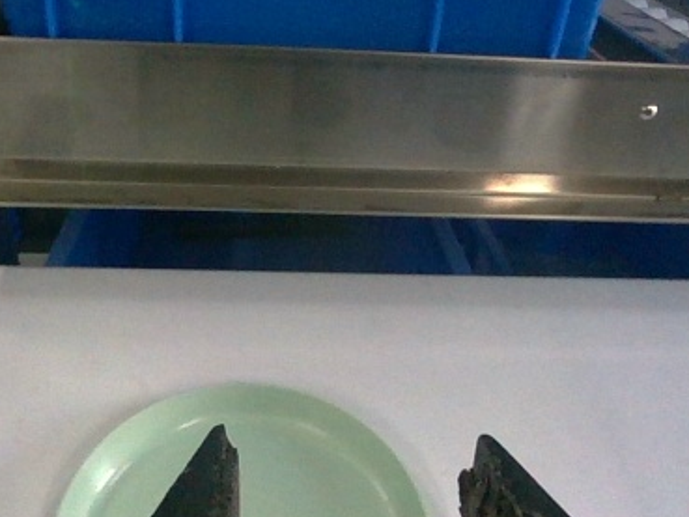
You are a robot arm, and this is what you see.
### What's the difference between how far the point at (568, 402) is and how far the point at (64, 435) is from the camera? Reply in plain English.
The difference in camera distance, the point at (568, 402) minus the point at (64, 435), is 6.5 cm.

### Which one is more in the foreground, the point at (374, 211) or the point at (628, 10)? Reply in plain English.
Of the point at (374, 211) and the point at (628, 10), the lower depth value goes to the point at (374, 211).

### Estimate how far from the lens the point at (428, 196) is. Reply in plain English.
The camera sees the point at (428, 196) at a depth of 47.3 cm.

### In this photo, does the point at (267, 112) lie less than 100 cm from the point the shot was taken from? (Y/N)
Y

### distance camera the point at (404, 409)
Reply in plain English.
Looking through the camera, the point at (404, 409) is about 44.7 cm away.

